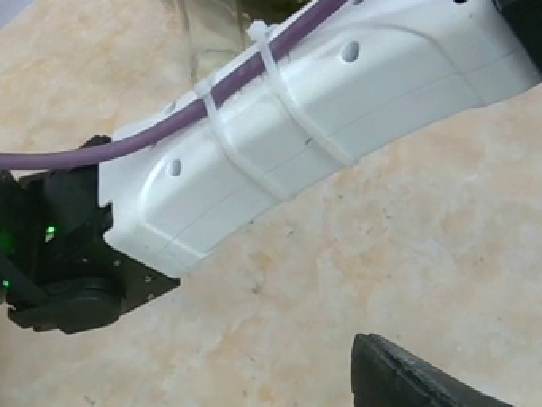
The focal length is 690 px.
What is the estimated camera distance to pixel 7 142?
2.151 feet

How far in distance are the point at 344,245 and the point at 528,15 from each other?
354 mm

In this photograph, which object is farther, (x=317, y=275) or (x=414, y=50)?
(x=317, y=275)

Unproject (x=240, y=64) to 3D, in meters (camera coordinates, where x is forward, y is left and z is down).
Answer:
(0.287, 0.013, -0.056)

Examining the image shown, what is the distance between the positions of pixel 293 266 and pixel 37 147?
0.281 m

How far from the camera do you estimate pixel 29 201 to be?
12.65 inches

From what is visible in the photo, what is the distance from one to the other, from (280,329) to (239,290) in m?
0.047

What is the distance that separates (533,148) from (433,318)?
0.594 ft

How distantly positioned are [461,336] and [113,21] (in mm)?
485

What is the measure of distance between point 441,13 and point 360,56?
3.1 cm

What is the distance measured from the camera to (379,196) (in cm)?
59.0

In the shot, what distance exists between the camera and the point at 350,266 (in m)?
0.553

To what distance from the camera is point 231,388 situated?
49.7 centimetres

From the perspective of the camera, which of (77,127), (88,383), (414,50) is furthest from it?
(77,127)

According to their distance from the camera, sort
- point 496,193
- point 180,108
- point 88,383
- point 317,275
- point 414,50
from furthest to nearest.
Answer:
point 496,193
point 317,275
point 88,383
point 180,108
point 414,50

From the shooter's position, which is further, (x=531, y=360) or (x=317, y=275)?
(x=317, y=275)

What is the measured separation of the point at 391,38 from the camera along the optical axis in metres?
0.251

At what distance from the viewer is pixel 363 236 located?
0.568 meters

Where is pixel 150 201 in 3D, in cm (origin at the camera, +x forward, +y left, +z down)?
(30.0, 5.4, -0.1)

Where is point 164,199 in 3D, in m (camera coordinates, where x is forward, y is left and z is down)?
(0.299, 0.047, -0.002)

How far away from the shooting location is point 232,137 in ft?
0.928

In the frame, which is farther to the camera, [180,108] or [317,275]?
[317,275]

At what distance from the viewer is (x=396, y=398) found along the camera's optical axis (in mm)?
125
